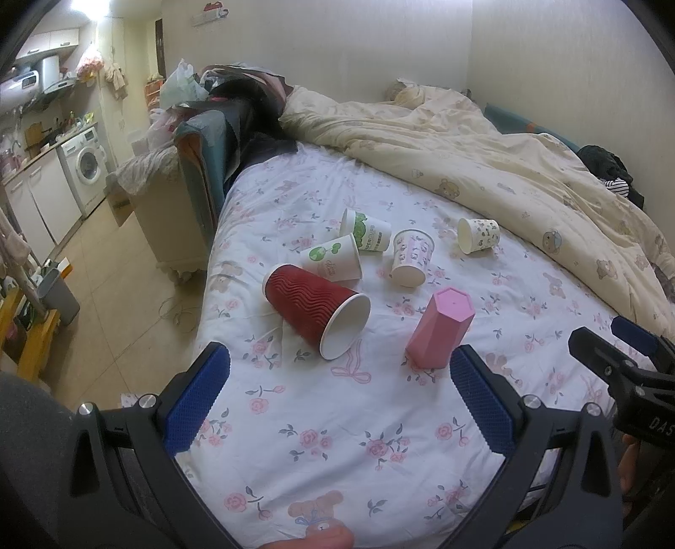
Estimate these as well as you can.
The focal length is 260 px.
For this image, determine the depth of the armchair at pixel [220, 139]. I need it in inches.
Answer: 20.0 in
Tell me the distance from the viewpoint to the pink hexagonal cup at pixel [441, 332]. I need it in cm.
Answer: 26.1 cm
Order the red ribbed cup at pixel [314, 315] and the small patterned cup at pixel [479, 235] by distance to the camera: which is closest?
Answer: The red ribbed cup
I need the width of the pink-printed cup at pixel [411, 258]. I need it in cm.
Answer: 5.8 cm
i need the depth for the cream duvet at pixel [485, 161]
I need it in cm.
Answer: 70.8 cm
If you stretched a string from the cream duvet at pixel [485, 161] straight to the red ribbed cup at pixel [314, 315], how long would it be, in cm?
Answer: 78.7 cm
